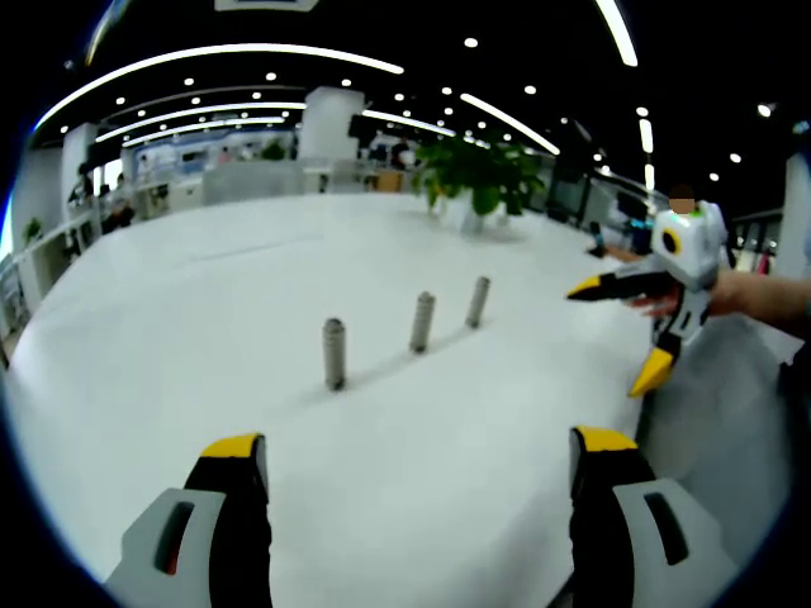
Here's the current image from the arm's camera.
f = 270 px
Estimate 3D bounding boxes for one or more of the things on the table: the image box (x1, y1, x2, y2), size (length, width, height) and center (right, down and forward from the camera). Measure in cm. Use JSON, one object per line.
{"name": "gray metal cylinder", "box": [323, 318, 346, 390], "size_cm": [1.5, 0.8, 5.7], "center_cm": [-5.0, 3.9, 18.0]}

